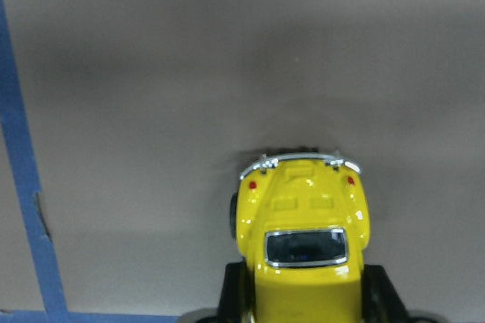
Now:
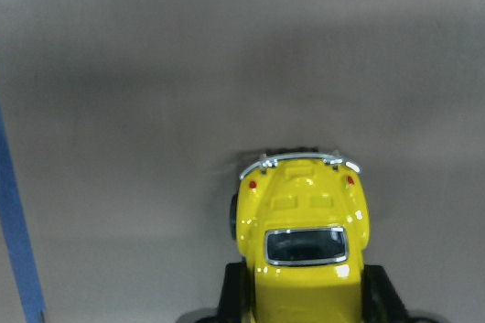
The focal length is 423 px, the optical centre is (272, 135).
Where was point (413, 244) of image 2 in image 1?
[459, 112]
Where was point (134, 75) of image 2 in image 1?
out of view
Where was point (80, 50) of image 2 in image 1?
out of view
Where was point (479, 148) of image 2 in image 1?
out of view
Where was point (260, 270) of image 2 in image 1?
moved
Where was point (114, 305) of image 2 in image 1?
[118, 178]
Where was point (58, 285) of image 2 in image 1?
[55, 153]
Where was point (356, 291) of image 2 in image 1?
on the gripper
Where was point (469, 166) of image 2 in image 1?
out of view
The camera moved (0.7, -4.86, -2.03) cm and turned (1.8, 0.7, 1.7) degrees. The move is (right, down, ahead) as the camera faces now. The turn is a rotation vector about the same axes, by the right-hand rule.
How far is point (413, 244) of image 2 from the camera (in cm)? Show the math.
In image 1: (459, 112)
Lens distortion: small
Corrected for the turn = (459, 112) rotated by (-1.8, -0.7, -1.7) degrees = (452, 120)
Shift in y = 120 − 244 = -124 px
Pixels from centre = 120 − 135 = -15 px
Depth = (focal length × move down − pixels from centre × move ahead) / shift = (423 × (-4.86) − (-15) × (-2.03)) / (-124) = (-2055.78 − 30.45) / (-124) = -2086.23 / (-124) = 16.8 cm
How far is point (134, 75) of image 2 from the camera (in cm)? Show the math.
In image 1: out of view, so can't triangulate
Estimated depth ≈ 14.5 cm
